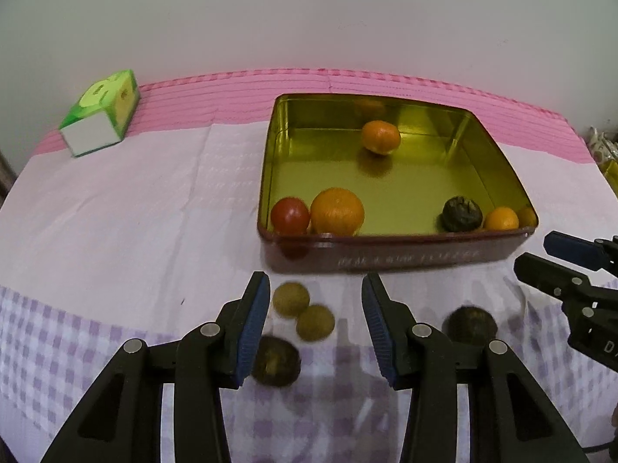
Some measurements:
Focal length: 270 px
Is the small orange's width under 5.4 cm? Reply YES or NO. YES
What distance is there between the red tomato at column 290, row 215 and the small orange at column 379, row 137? About 12.7 cm
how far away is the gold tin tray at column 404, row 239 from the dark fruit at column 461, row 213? About 8.8 cm
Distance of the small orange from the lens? About 25.5 cm
